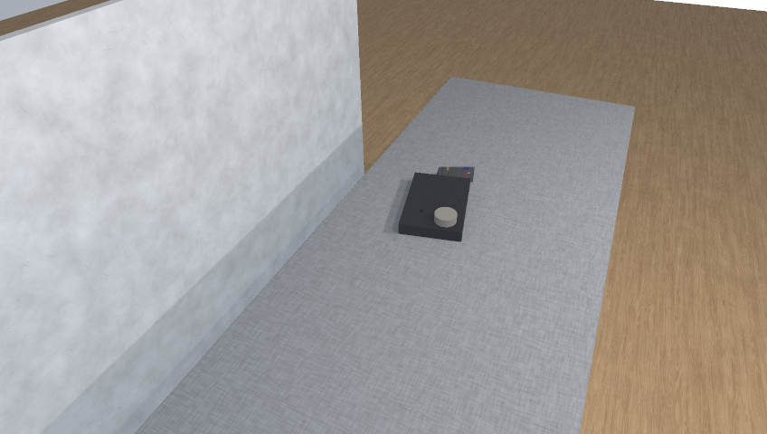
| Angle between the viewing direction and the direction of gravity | 52° |
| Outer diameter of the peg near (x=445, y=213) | 0.042 metres |
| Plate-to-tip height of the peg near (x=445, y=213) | 0.016 metres |
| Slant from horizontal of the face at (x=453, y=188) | 0° |
